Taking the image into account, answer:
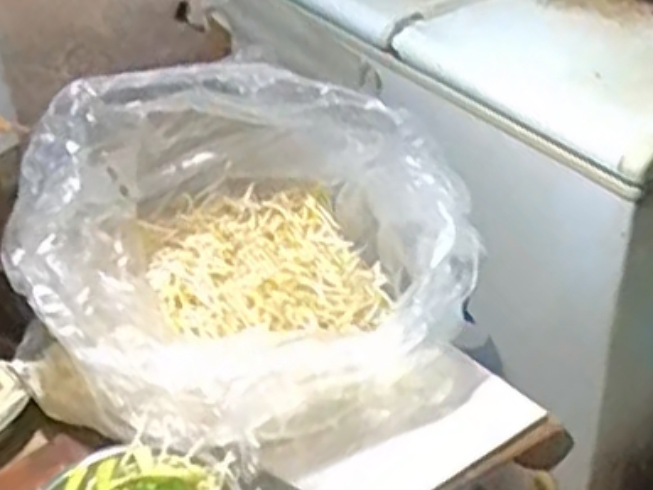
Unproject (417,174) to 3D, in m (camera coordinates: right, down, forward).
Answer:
(0.091, -0.070, 1.028)

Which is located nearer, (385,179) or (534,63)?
(385,179)

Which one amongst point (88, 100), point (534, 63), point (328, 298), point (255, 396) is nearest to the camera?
point (255, 396)

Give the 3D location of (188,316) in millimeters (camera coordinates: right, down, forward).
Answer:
(-142, 74, 1053)

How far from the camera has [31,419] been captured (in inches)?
39.42

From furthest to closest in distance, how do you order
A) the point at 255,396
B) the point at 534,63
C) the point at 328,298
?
1. the point at 534,63
2. the point at 328,298
3. the point at 255,396

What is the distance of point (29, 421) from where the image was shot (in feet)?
3.283

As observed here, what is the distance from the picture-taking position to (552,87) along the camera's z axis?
1.505m

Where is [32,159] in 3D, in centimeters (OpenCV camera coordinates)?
(-27.1, -7.8, 95.7)

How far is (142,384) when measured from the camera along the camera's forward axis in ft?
2.951

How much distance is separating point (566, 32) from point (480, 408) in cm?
70.7

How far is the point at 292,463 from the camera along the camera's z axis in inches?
38.89

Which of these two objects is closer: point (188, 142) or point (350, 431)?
point (350, 431)

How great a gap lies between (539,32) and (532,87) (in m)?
0.084

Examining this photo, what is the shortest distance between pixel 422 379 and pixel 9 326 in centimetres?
44.2

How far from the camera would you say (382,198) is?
1050 mm

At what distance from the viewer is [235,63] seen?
1.077 m

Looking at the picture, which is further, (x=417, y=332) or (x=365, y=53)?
(x=365, y=53)

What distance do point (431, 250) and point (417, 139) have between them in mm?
196

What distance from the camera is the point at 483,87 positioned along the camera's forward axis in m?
1.529

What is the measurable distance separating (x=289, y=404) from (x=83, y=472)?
18.5 centimetres

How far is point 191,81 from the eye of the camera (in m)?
1.044

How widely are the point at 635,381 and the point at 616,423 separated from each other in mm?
78
